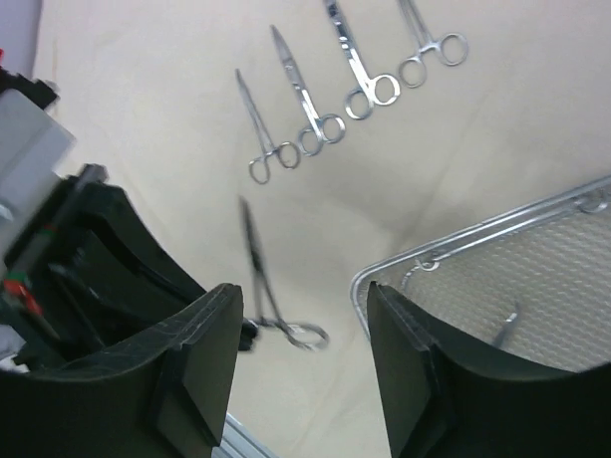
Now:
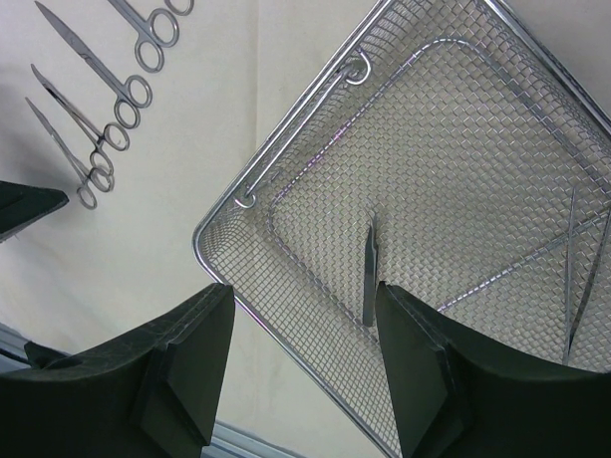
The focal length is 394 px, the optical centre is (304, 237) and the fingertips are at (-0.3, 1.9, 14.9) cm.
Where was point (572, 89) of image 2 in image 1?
out of view
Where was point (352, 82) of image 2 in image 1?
[585, 210]
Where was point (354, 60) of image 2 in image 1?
[593, 195]
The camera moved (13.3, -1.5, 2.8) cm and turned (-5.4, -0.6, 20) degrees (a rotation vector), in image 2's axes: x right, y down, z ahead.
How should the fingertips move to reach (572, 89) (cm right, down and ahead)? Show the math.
Same point in image 1: out of view, so can't triangulate
Estimated depth ≈ 17.2 cm
Right of the camera ≈ 11.9 cm
Down from the camera ≈ -6.6 cm
From the fingertips = (right, down, depth) - fingertips = (11.9, -6.6, 17.2) - (-0.3, 1.9, 14.9) = (12.2, -8.5, 2.3) cm
Would the fingertips close on that exact spot? no
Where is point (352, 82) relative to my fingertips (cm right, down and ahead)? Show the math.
Same point in image 1: (585, 210)
Lens distortion: small
With the camera's turn undone = (585, 210) rotated by (5.4, 0.6, -20) degrees = (564, 74)
Parallax in x = 564 - 352 = 212 px
Pixels from centre = 564 - 304 = 260 px
Depth = (focal length * move right - pixels from centre * move ahead) / parallax = (394 * 13.3 - 260 * 2.8) / 212 = (5240.2 - 728) / 212 = 4512.2 / 212 = 21.3 cm
Right of the camera = (x - centre x) * depth / focal length = (352 - 304) * 21.3 / 394 = 2.6 cm
Down from the camera = (y - centre y) * depth / focal length = (82 - 237) * 21.3 / 394 = -8.4 cm
From the fingertips = (right, down, depth) - fingertips = (2.6, -8.4, 21.3) - (-0.3, 1.9, 14.9) = (2.9, -10.3, 6.4) cm
Would the fingertips close on that exact spot? no
